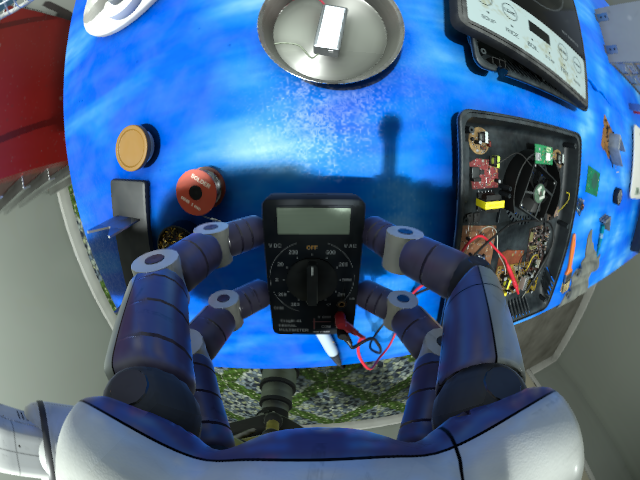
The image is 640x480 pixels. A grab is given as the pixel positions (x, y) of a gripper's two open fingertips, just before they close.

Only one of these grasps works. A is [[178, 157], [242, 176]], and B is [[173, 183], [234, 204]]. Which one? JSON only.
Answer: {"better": "B", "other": "slips"}

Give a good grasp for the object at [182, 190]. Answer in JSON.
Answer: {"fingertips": [[192, 160], [215, 216]]}

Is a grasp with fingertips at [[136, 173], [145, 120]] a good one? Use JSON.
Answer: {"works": true}

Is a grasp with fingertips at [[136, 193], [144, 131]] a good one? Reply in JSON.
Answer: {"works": false, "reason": "finger_hits_object"}

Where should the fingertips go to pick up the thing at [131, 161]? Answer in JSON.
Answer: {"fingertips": [[140, 117], [141, 177]]}

